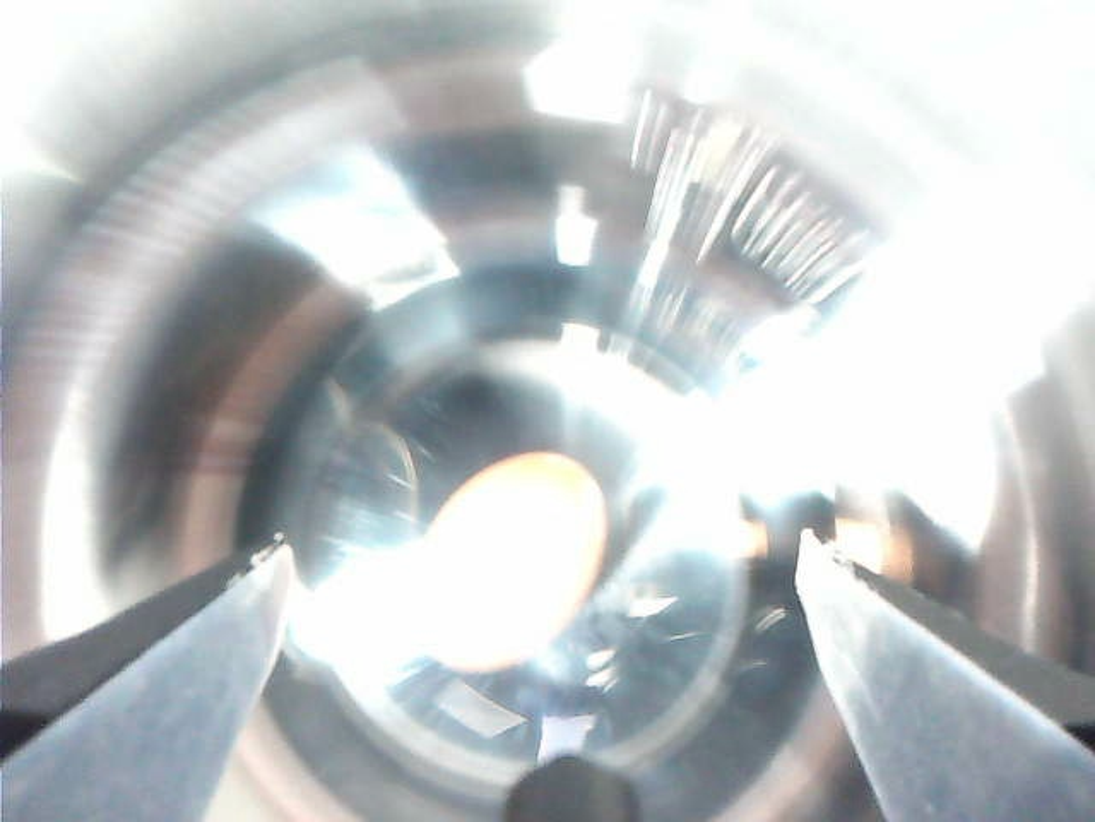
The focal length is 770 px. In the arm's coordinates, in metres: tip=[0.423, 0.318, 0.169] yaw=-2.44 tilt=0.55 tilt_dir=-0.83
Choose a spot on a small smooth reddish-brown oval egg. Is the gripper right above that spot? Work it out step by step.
Small smooth reddish-brown oval egg: at (515, 555)
Spot straight below the gripper: (566, 554)
Offset right in the image ≈ -0.018 m
Offset up in the image ≈ -0.001 m
Image right, in the arm's axes = (cos(yaw), sin(yaw)) = (cos(-2.44), sin(-2.44)) = (-0.764, -0.645)
Image up, in the arm's axes = (-sin(yaw), cos(yaw)) = (0.645, -0.764)
Move = offset right × image right + offset up × image up = -0.018 × (-0.764, -0.645) + (-0.001) × (0.645, -0.764) = (0.013, 0.012) m
New position = tip + move = (0.423, 0.318) + (0.013, 0.012) = (0.436, 0.330) m
Distance to move = √(0.013² + 0.012²) = 0.018 m
Lined up (within 0.02 m)? 0.018 < 0.02, so yes
